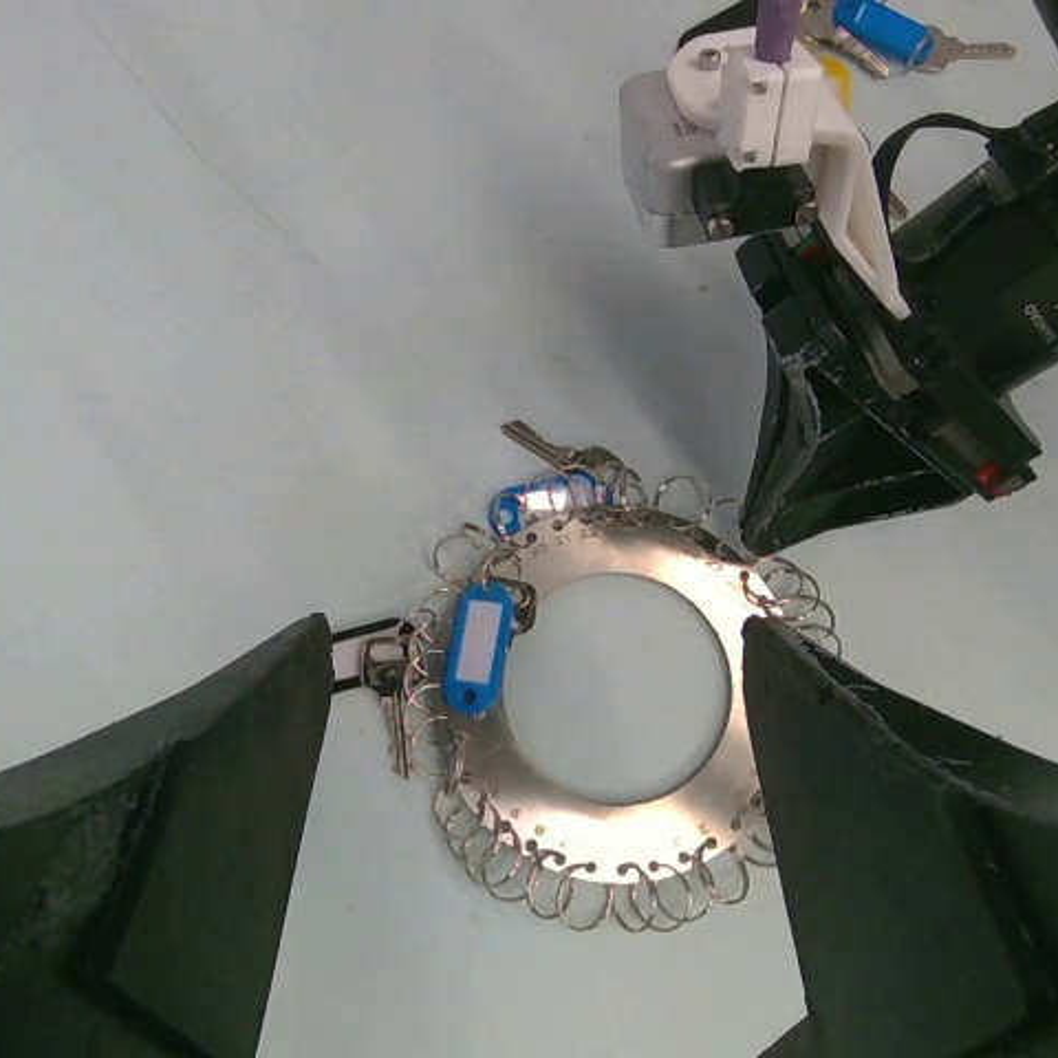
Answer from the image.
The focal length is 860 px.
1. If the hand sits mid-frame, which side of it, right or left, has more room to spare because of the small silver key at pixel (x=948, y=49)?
left
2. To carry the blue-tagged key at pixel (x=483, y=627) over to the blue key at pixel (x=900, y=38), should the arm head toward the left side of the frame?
no
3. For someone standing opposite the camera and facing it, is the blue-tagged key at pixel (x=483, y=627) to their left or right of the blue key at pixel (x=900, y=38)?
right
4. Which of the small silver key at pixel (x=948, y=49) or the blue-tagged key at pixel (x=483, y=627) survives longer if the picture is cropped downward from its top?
the blue-tagged key
